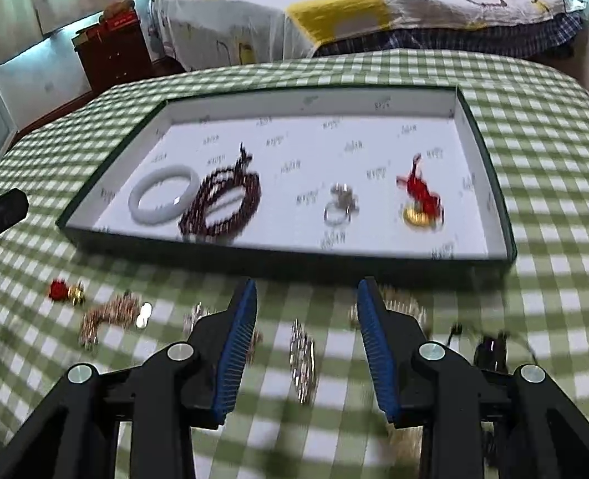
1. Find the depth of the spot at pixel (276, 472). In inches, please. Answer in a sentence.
The camera is separated from the spot at pixel (276, 472) by 5.4 in.
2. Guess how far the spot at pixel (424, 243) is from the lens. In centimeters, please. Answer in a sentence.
In this image, the depth of the spot at pixel (424, 243) is roughly 21.3 cm.
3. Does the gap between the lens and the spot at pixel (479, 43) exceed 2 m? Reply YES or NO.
NO
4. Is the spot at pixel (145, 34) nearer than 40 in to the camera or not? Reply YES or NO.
NO
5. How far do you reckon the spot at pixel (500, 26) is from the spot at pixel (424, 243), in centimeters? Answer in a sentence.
distance from the spot at pixel (500, 26) to the spot at pixel (424, 243) is roughly 93.6 cm
